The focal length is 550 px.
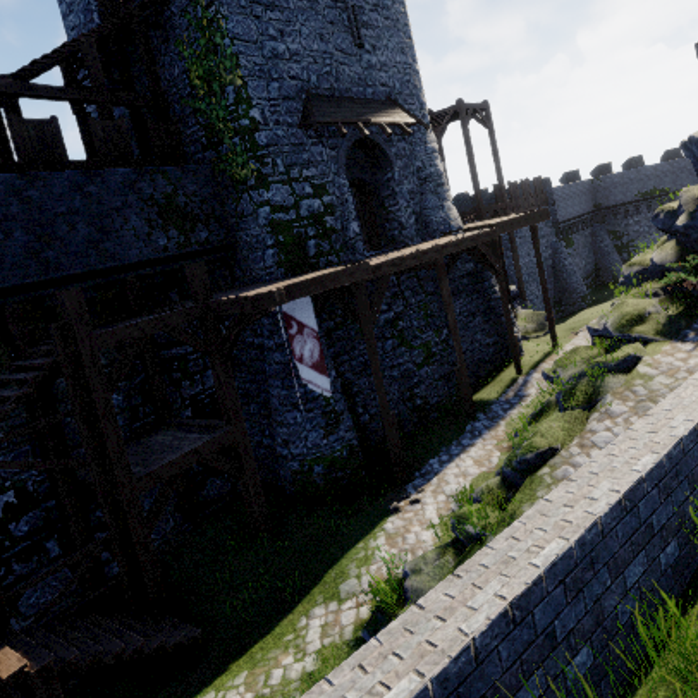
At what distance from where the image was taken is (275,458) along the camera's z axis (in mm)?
16968

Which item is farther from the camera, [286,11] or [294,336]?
[286,11]

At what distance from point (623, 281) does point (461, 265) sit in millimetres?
5926

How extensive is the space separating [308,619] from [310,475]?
502 cm

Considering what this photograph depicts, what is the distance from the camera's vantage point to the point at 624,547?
4510 mm

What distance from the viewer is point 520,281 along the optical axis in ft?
108

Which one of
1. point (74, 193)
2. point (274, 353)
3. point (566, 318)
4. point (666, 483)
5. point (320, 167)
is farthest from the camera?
point (566, 318)

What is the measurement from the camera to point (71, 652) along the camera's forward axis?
9183 millimetres

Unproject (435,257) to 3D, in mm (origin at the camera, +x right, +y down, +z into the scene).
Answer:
(2766, -2962, 17185)

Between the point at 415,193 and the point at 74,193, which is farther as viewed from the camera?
the point at 415,193

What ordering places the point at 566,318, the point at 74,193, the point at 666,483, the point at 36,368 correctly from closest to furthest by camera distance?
1. the point at 666,483
2. the point at 36,368
3. the point at 74,193
4. the point at 566,318

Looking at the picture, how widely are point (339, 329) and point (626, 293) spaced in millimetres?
9526

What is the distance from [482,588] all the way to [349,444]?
12359mm

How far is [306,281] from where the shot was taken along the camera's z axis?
42.7 ft

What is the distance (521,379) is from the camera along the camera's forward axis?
2074 centimetres

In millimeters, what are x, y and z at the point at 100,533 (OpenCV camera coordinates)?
(-6327, 4636, 14669)

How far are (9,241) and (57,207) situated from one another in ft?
4.79

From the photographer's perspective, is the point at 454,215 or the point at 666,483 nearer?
the point at 666,483

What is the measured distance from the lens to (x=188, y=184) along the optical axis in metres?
16.3

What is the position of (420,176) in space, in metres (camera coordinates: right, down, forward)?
(2.89, -6.99, 21.48)

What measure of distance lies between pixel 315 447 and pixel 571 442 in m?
6.89

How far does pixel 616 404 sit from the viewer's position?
1189cm

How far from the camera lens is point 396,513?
1360cm
